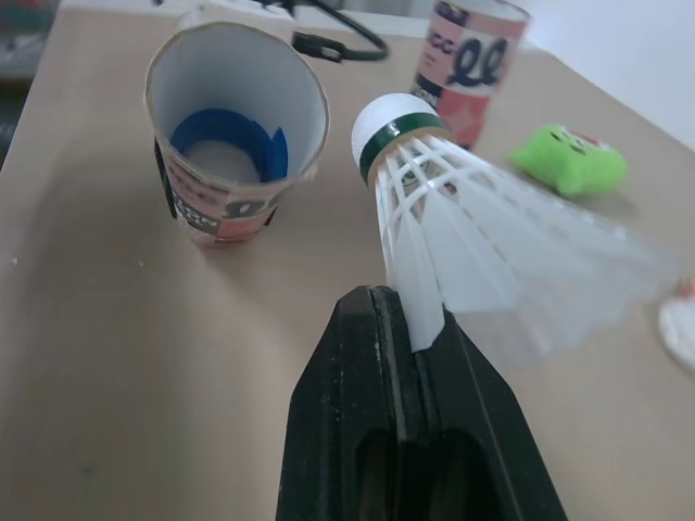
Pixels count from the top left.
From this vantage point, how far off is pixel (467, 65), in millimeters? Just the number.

341

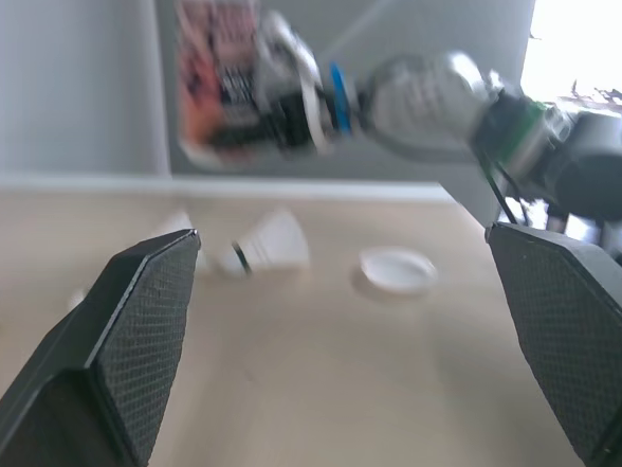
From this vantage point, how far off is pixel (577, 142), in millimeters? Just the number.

313

